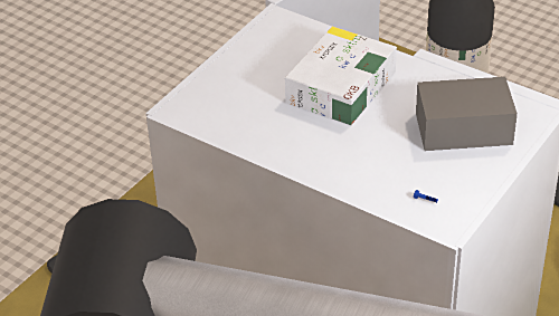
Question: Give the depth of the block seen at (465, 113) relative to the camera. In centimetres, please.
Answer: around 112.8 cm

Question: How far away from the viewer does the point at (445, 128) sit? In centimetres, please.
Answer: around 113.2 cm

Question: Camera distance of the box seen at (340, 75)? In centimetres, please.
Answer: around 118.2 cm

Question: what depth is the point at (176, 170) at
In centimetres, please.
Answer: around 121.5 cm

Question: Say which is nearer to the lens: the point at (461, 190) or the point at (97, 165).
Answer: the point at (461, 190)

